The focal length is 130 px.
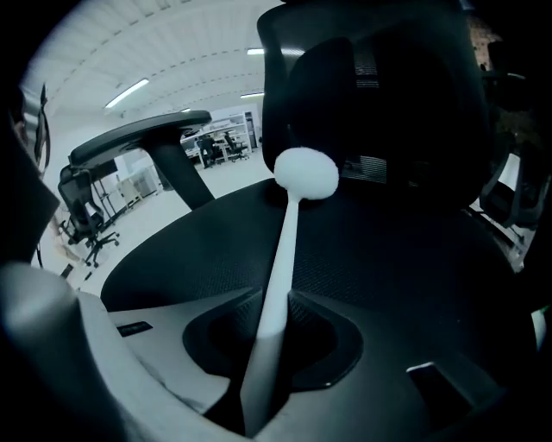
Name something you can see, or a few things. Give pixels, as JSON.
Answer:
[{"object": "brush", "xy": [285, 249]}]

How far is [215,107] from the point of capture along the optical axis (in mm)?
5066

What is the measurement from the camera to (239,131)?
612.5 centimetres

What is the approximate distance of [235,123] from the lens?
5.83 m

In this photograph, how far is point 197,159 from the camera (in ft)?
22.29
